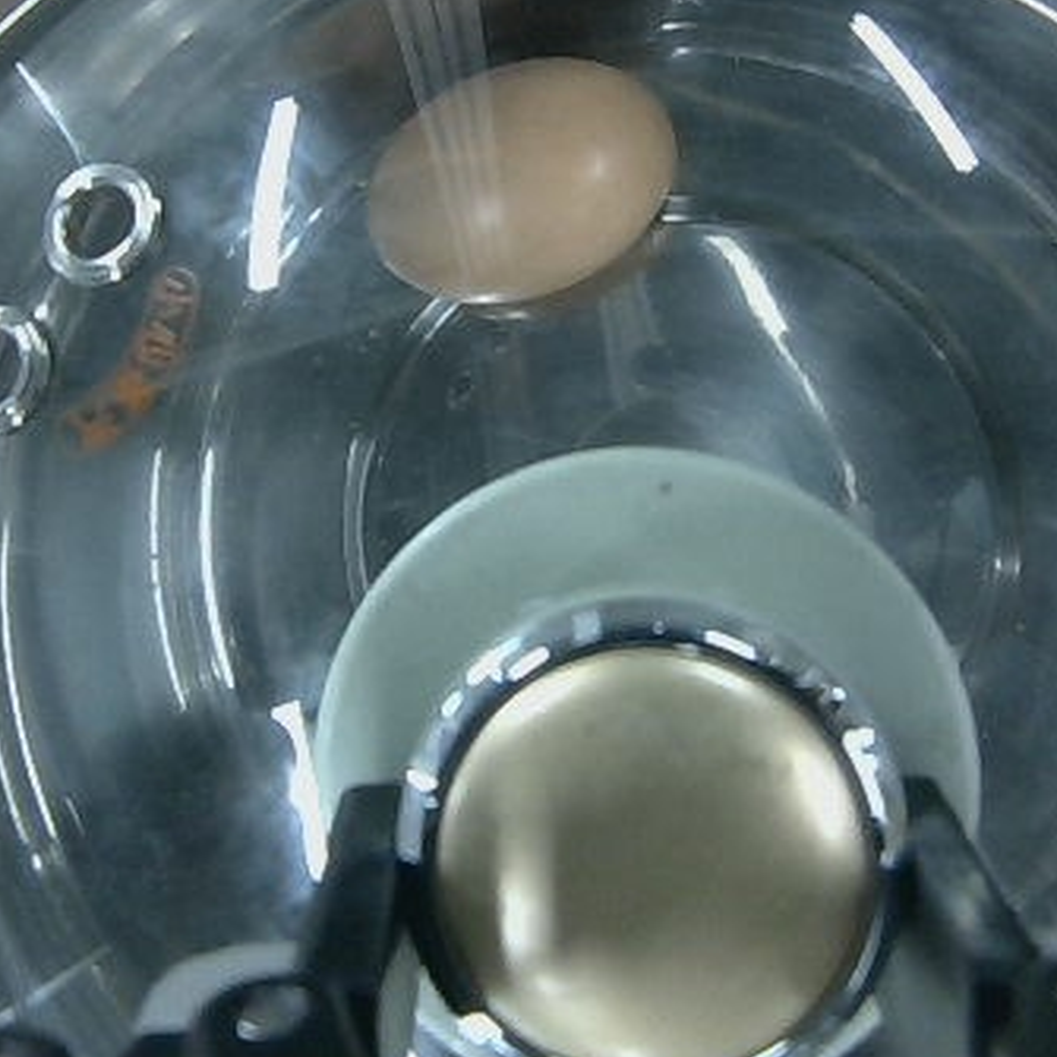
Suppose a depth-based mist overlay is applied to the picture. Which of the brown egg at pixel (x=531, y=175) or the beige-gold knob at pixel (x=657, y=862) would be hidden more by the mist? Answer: the brown egg
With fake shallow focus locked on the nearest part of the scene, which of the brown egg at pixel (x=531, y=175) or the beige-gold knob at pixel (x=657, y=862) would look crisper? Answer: the beige-gold knob
